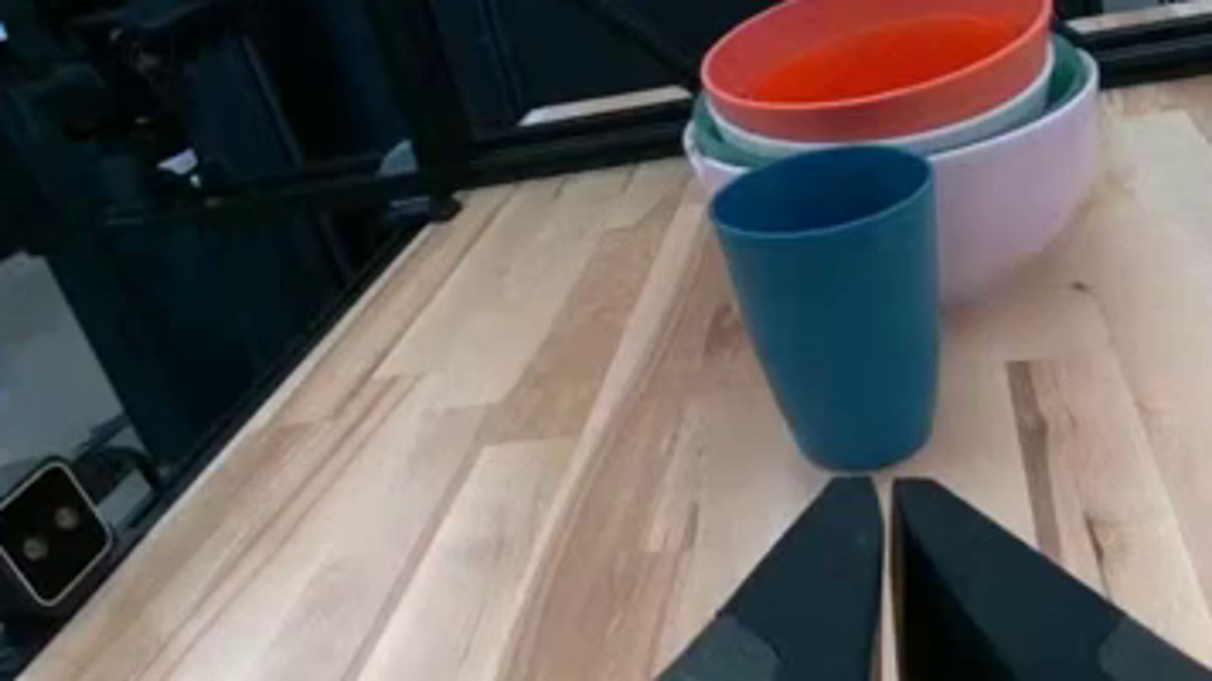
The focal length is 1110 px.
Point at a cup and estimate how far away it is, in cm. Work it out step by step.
Location: (828, 304)
Edges: (745, 315), (939, 305)
Size in the image = sqrt((939 - 745)^2 + (315 - 305)^2) = 194 px
True size: about 6.7 cm
Distance from the camera = focal length * true size / size in the image = 1110 * 6.7 / 194 = 38.3 cm
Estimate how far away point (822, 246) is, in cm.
34.7
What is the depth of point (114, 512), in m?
0.493
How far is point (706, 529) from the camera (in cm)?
39.2
